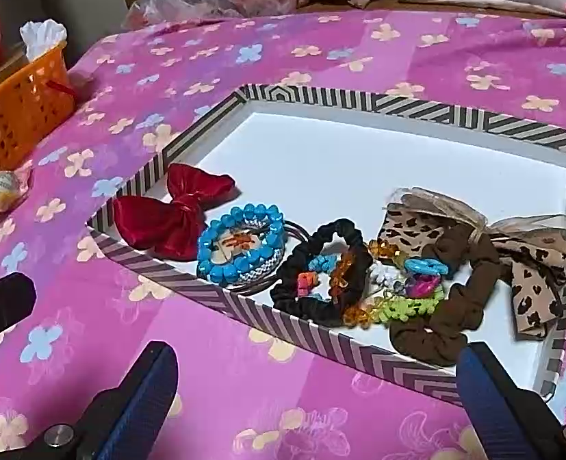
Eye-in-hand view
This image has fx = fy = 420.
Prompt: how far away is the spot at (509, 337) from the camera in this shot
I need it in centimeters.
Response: 20.5 cm

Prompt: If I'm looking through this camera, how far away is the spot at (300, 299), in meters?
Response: 0.240 m

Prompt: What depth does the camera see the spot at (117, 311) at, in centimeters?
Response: 28.8 cm

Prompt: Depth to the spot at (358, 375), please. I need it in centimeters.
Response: 21.6 cm

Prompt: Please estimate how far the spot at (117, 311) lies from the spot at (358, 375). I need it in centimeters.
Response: 17.8 cm

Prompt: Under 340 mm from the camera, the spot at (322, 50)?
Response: Nope

